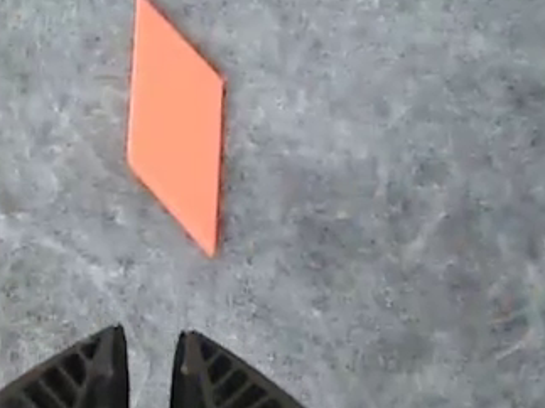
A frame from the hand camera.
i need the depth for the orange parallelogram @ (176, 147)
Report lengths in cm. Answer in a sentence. The orange parallelogram @ (176, 147) is at a depth of 20.6 cm.
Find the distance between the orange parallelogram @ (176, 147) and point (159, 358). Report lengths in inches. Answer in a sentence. Point (159, 358) lies at a distance from the orange parallelogram @ (176, 147) of about 2.3 in.
